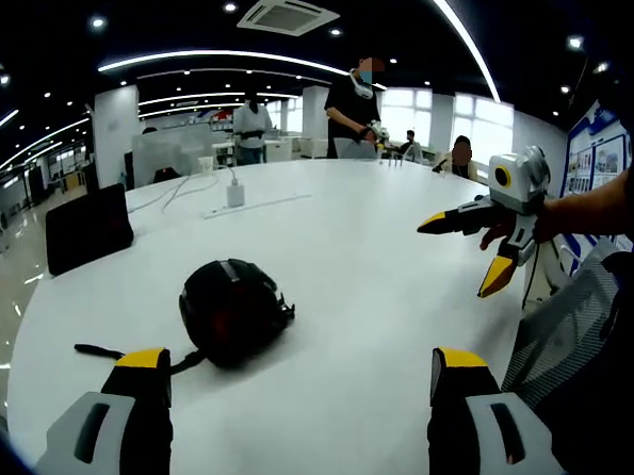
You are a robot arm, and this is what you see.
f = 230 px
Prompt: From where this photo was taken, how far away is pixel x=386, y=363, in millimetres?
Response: 191

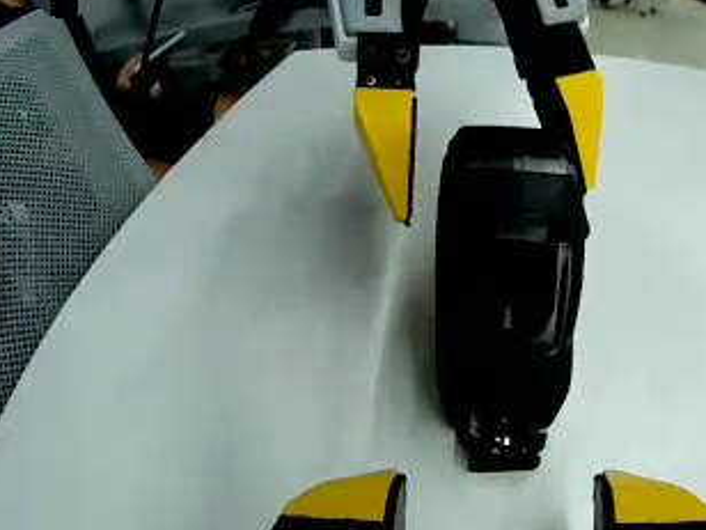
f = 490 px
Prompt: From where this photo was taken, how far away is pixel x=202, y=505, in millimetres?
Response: 158

